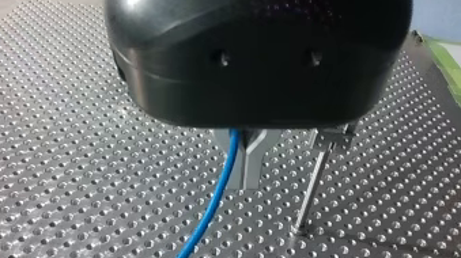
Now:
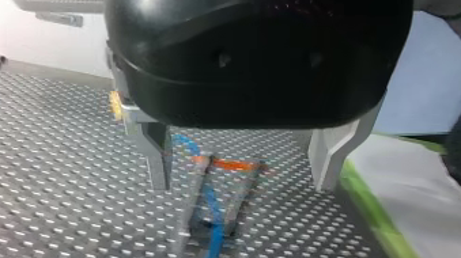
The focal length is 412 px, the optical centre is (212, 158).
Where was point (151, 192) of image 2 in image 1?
hidden
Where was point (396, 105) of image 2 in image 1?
out of view
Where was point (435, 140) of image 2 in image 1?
out of view
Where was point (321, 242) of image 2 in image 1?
[426, 151]
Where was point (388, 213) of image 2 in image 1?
out of view
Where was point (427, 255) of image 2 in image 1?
out of view
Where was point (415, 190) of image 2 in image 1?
out of view
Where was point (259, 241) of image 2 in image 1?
[369, 148]
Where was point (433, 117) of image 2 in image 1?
out of view
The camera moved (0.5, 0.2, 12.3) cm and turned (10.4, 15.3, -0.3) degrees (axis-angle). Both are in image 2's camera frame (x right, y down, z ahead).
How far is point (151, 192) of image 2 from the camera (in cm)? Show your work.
Match in image 1: hidden, so can't triangulate
Estimated depth ≈ 45.0 cm
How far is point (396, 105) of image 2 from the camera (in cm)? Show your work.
Match in image 1: out of view, so can't triangulate
Estimated depth ≈ 90.3 cm
